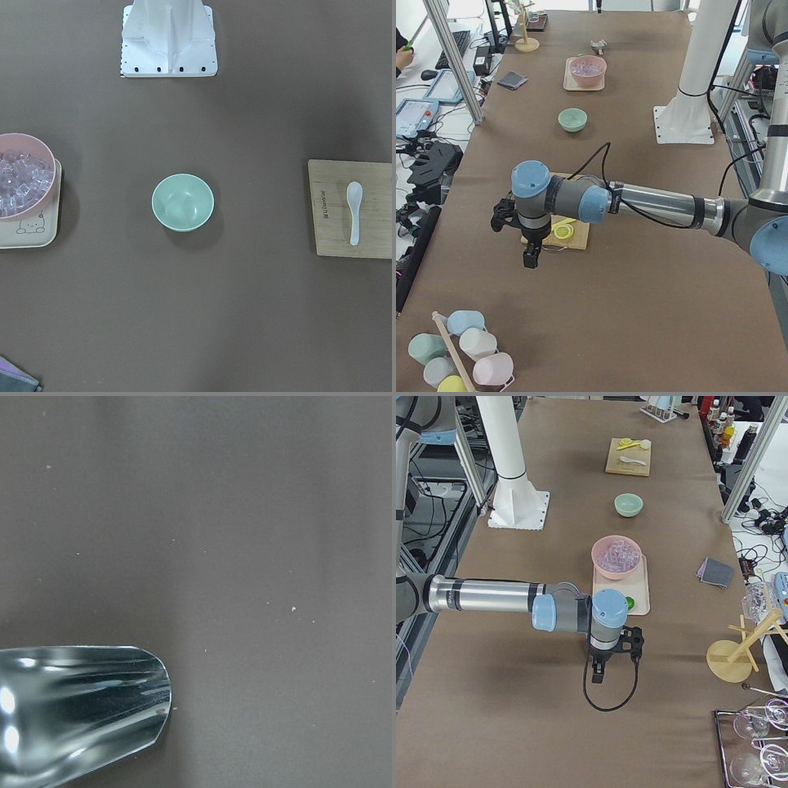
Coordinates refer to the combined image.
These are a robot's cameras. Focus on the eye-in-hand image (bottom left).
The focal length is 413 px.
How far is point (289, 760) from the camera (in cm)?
31.1
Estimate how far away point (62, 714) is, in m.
0.29
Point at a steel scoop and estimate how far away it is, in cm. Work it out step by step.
Location: (52, 718)
Edges: (62, 646), (62, 784)
Size in pixels = 784 - 646 = 138 px
Physical size ≈ 9.5 cm
Distance from the camera = focal length * physical size / size in pixels = 413 * 9.5 / 138 = 28.4 cm
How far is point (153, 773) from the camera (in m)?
0.31
